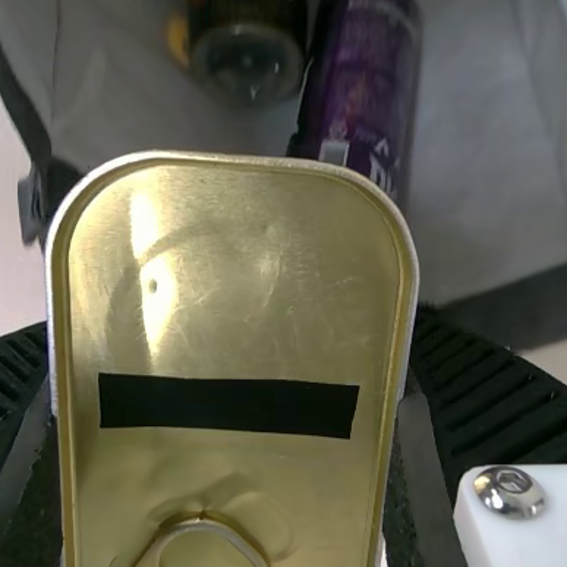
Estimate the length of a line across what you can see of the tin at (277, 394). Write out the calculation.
Real size ≈ 5.5 cm
Edge pixels: (53, 394), (400, 394)
Size in pixels = 400 − 53 = 347 px
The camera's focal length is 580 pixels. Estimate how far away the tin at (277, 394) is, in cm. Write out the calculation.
Distance from the camera = focal length × real size ÷ size in pixels = 580 × 5.5 ÷ 347 = 9.2 cm
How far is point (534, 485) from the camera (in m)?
0.064
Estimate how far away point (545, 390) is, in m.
0.087
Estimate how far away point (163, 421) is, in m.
0.093
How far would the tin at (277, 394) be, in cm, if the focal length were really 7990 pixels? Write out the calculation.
Distance from the camera = focal length × real size ÷ size in pixels = 7990 × 5.5 ÷ 347 = 126.6 cm
